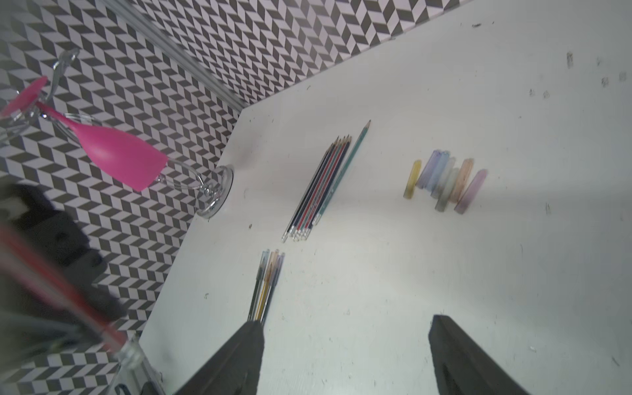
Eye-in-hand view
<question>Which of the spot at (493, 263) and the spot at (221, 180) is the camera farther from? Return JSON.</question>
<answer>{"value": "spot at (221, 180)"}</answer>
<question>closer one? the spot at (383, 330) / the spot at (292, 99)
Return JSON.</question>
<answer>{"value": "spot at (383, 330)"}</answer>
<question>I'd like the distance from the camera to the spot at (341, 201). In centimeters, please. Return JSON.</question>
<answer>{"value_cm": 33.8}</answer>
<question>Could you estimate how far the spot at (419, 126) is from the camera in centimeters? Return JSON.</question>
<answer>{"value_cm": 31.1}</answer>
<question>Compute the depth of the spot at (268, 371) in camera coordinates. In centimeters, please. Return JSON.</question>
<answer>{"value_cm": 29.4}</answer>
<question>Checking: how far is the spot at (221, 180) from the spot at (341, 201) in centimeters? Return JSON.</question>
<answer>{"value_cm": 42.2}</answer>
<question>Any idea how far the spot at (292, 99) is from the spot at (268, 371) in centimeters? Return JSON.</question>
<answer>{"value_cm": 55.2}</answer>
